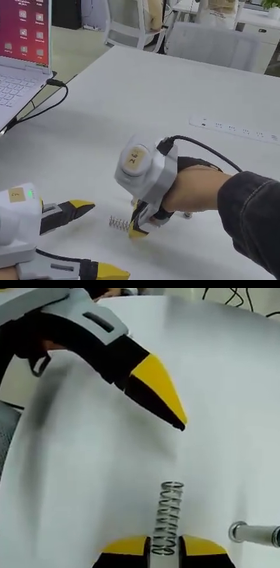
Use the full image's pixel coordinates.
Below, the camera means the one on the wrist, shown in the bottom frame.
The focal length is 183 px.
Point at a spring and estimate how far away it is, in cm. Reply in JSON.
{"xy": [168, 513], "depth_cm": 12.3}
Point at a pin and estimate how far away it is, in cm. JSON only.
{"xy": [261, 533], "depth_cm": 8.4}
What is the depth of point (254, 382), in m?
0.168
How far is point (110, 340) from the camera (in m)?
0.091
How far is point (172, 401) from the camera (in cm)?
10.2
